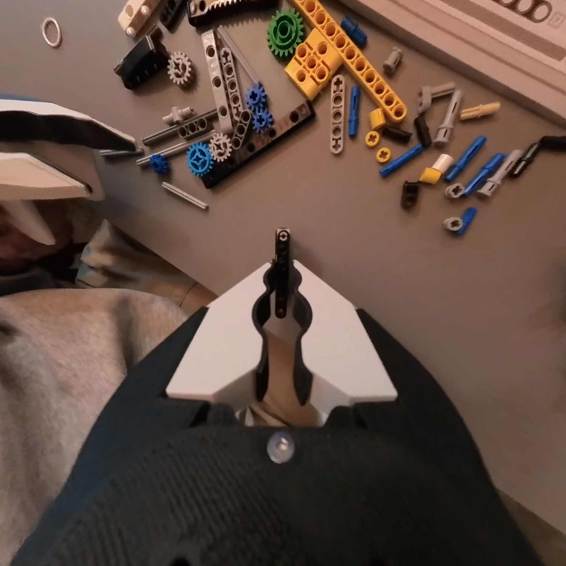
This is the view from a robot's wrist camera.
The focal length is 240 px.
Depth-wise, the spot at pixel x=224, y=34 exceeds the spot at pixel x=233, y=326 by 57 mm.
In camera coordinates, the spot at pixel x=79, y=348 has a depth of 188 mm.
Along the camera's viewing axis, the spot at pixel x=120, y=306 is 208 mm out.
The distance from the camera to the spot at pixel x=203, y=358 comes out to 74 mm.
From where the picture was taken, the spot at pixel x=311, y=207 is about 162 mm away.
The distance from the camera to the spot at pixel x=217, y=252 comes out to 190 mm.
